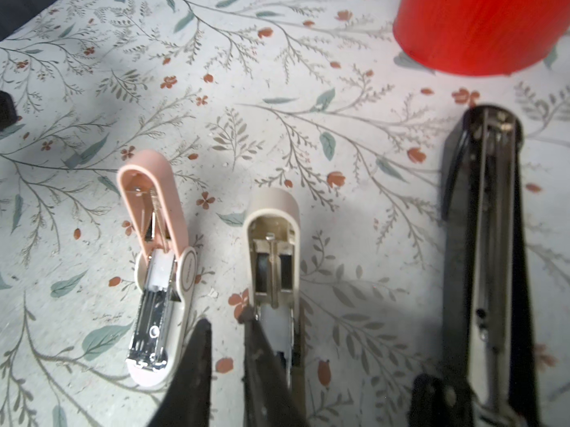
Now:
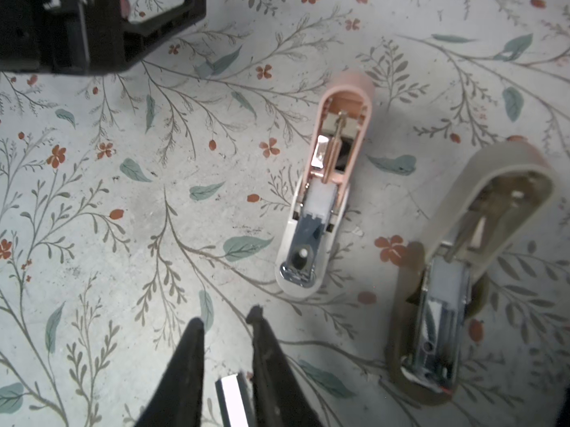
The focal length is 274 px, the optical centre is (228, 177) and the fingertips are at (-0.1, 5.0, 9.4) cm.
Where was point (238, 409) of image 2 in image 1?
out of view
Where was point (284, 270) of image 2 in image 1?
[132, 358]
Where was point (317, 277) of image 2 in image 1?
[168, 356]
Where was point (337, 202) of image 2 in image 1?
[175, 269]
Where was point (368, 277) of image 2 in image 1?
[224, 341]
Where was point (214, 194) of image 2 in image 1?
[75, 287]
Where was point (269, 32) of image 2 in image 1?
[133, 117]
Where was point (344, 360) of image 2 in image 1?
out of view
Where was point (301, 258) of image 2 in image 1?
[151, 338]
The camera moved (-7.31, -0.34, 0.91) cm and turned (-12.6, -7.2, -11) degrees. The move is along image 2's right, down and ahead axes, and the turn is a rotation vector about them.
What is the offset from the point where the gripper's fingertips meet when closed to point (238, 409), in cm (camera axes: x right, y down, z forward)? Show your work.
In image 1: out of view, so can't triangulate
Estimated depth ≈ 14.4 cm
Right of the camera ≈ 0.6 cm
Down from the camera ≈ 11.5 cm
From the fingertips = (right, down, depth) − fingertips = (0.6, 11.5, 14.4) − (-0.1, 5.0, 9.4) = (0.7, 6.5, 5.0) cm
If I closed now, would that point be between the fingertips? no
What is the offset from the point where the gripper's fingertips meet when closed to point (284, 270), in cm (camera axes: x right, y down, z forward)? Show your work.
In image 1: (132, 358)
Lens distortion: small
Without the rotation = (132, 358) rotated by (12.6, 7.2, 11) degrees = (154, 262)
Parallax in x = 154 − 284 = -130 px
Pixels from centre = 154 − 228 = -74 px
Depth = (focal length × move right − pixels from centre × move ahead) / parallax = (274 × (-7.31) − (-74) × 0.91) / (-130) = (-2002.94 − (-67.34)) / (-130) = -1935.6 / (-130) = 14.9 cm
Right of the camera ≈ 3.0 cm
Down from the camera ≈ 4.8 cm
From the fingertips = (right, down, depth) − fingertips = (3.0, 4.8, 14.9) − (-0.1, 5.0, 9.4) = (3.1, -0.2, 5.5) cm
If I closed now, would that point be between the fingertips? no
